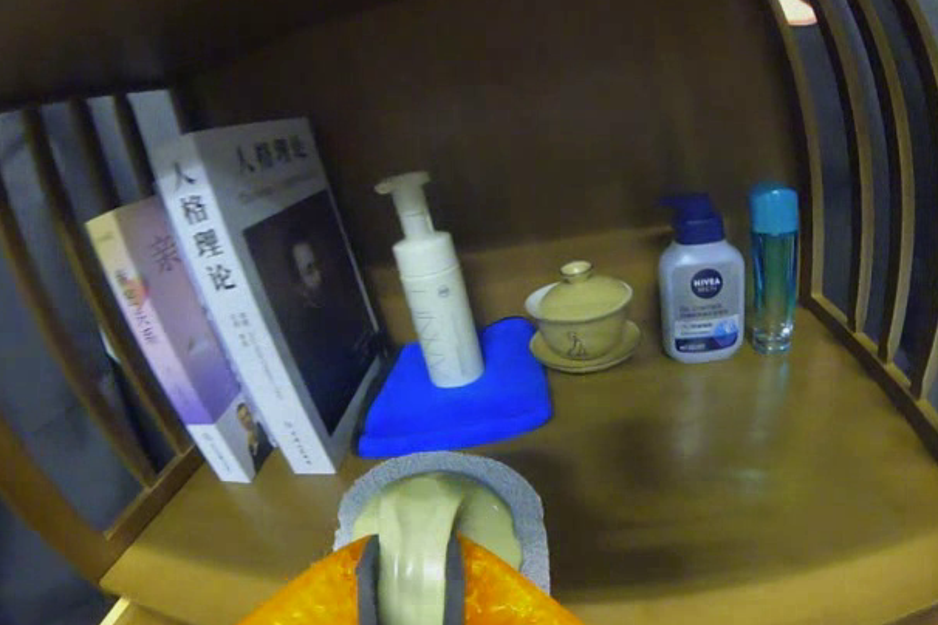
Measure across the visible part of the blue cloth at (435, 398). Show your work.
True size ~ 13.3 cm
Opposite edges: (366, 418), (542, 368)
Size in pixels = sqrt((542 - 366)**2 + (418 - 368)**2) = 183 px
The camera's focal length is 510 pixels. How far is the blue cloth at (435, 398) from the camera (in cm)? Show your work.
Distance from the camera = focal length * true size / size in pixels = 510 * 13.3 / 183 = 37.1 cm
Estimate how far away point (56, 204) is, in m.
0.284
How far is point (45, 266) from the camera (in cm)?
67.3
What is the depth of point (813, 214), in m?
0.318
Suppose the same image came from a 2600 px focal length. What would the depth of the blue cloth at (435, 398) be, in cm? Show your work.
Distance from the camera = focal length * true size / size in pixels = 2600 * 13.3 / 183 = 189.0 cm
